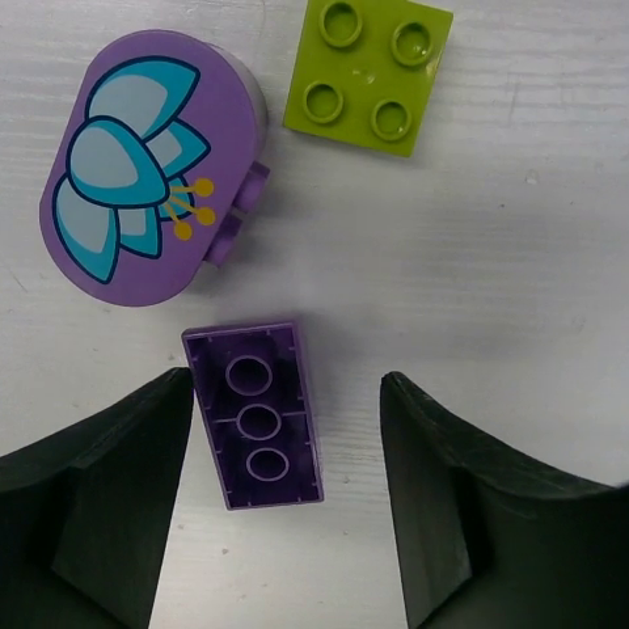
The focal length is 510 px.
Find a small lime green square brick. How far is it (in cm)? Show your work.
Pixel: (368, 53)
Opposite edges: (298, 52), (433, 85)
Size in pixels = sqrt((433 - 298)**2 + (85 - 52)**2) = 139 px
Physical size ~ 3.0 cm
Depth = focal length * physical size / size in pixels = 510 * 3.0 / 139 = 11.0 cm
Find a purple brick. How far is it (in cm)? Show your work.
Pixel: (249, 370)
Opposite edges: (205, 422), (309, 407)
Size in pixels = sqrt((309 - 205)**2 + (422 - 407)**2) = 105 px
Physical size ~ 3.0 cm
Depth = focal length * physical size / size in pixels = 510 * 3.0 / 105 = 14.6 cm
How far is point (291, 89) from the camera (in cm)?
11.3
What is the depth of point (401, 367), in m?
0.17
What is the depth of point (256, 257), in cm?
14.9
